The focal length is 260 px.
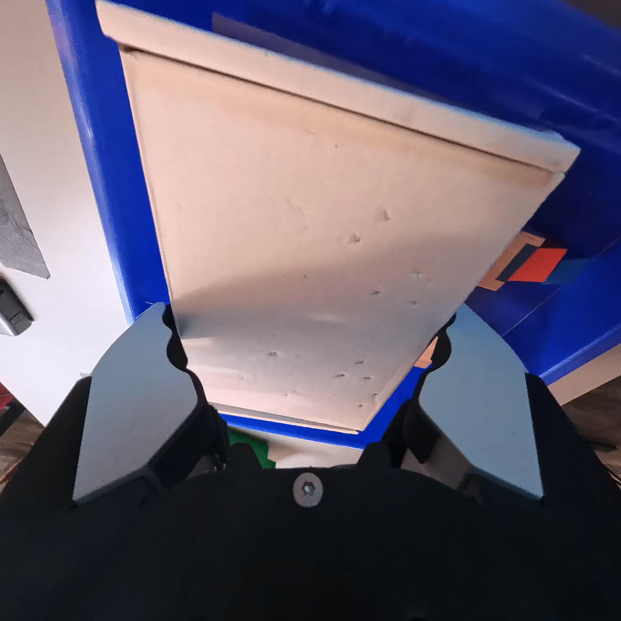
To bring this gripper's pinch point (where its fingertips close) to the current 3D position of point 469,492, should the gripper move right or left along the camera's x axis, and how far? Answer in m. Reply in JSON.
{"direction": "right", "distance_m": 0.035}

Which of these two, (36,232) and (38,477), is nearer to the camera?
(38,477)

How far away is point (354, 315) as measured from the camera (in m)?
0.10

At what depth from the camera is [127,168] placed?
8.3 cm

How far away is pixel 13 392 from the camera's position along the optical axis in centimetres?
41.7

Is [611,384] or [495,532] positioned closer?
[495,532]

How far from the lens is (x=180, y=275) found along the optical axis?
0.09m

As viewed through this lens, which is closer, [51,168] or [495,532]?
[495,532]

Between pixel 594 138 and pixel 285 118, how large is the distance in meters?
0.13

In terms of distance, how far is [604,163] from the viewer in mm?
140

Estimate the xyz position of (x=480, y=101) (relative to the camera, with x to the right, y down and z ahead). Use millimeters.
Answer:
(67, -82, 102)

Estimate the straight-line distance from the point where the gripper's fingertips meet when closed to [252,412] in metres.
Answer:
0.08

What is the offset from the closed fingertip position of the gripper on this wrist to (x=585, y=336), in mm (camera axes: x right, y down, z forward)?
(197, 28, 42)

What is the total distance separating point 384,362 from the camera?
11.6 centimetres

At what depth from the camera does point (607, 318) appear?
177 mm

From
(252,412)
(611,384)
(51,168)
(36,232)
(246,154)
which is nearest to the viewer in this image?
(246,154)

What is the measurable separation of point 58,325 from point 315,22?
355mm

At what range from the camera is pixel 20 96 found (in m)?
0.15

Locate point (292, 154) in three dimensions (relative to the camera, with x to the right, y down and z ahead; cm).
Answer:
(-0.4, -3.9, 6.5)

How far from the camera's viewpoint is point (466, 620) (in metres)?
0.04

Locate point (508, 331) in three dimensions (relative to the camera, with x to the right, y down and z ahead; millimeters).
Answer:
(183, 19, 241)

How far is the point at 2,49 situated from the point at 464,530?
271mm

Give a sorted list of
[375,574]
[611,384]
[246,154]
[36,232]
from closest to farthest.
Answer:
[375,574] < [246,154] < [36,232] < [611,384]

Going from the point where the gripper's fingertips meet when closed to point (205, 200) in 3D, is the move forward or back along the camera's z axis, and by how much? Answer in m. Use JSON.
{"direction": "back", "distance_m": 0.069}

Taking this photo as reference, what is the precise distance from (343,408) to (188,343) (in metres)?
0.09

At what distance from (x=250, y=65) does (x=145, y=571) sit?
0.09m

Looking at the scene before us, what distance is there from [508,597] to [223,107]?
0.10 metres
